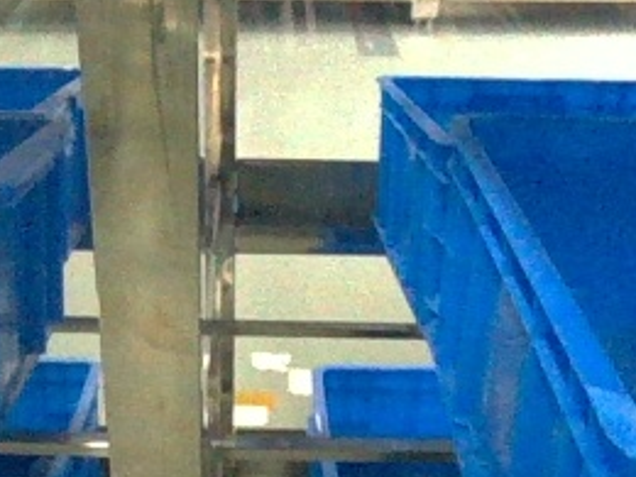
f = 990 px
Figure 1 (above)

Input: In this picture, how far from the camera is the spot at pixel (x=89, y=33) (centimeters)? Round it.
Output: The spot at pixel (x=89, y=33) sits about 31 centimetres away.
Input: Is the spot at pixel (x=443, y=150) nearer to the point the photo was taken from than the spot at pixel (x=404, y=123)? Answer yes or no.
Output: Yes.
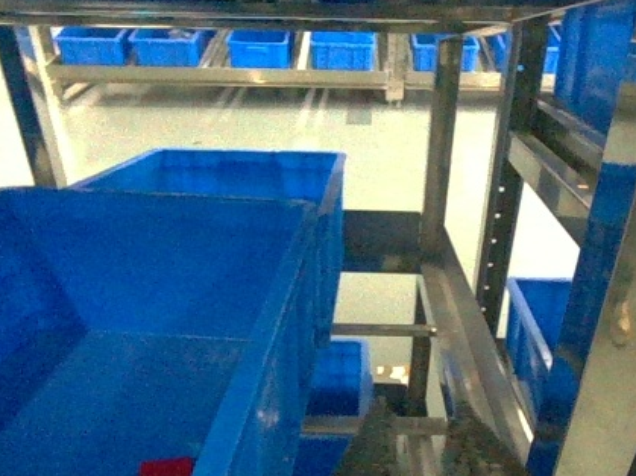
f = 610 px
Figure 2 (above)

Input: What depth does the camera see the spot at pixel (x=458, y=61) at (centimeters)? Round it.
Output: It's roughly 91 centimetres from the lens.
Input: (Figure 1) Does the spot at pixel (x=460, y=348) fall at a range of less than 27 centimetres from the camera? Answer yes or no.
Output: No.
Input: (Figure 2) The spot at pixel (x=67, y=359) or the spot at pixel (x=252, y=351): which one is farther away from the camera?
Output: That's the spot at pixel (x=67, y=359).
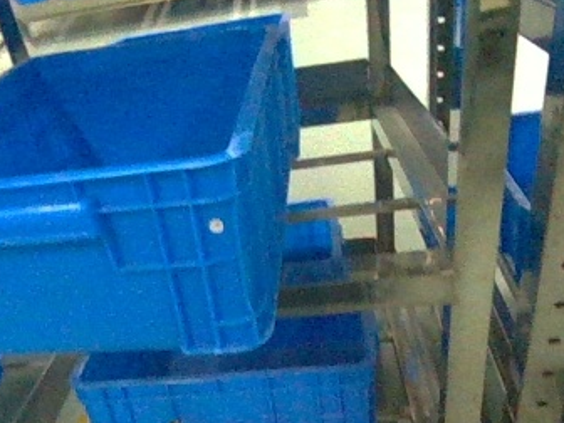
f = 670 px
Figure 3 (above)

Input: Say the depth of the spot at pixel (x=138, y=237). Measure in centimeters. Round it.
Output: It's about 48 centimetres away.
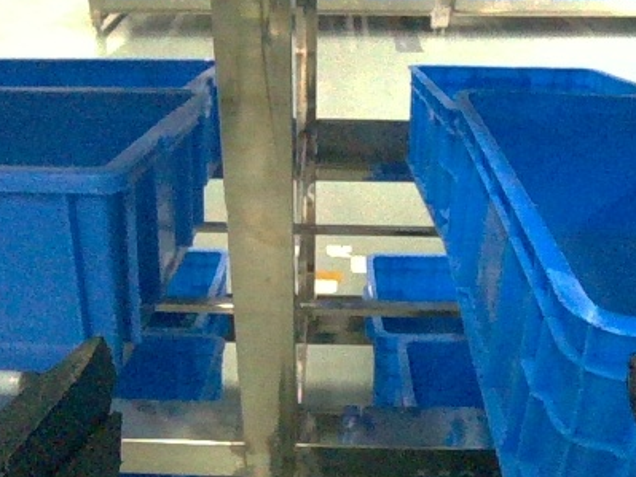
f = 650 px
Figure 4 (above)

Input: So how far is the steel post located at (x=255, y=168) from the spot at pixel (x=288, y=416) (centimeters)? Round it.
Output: Approximately 20 centimetres.
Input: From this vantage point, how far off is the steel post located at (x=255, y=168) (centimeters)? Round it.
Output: It's about 34 centimetres away.
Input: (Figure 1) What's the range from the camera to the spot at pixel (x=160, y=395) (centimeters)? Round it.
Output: About 37 centimetres from the camera.
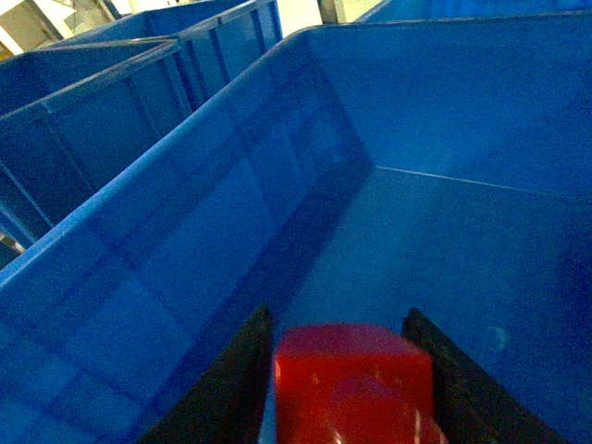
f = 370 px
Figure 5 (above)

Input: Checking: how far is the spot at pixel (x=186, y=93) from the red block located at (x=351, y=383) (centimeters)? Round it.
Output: Straight line: 66 centimetres.
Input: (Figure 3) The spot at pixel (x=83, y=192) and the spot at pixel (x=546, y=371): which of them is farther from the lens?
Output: Looks like the spot at pixel (x=546, y=371).
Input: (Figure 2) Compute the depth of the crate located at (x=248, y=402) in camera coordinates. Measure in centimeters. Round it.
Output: The camera is 31 centimetres from the crate located at (x=248, y=402).
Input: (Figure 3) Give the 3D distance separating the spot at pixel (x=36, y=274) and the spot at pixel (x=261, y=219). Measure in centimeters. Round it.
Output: 18 centimetres
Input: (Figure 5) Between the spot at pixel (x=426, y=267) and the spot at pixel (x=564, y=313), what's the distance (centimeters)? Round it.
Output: Best guess: 11 centimetres.
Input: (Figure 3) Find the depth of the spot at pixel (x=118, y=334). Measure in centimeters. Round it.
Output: Approximately 53 centimetres.
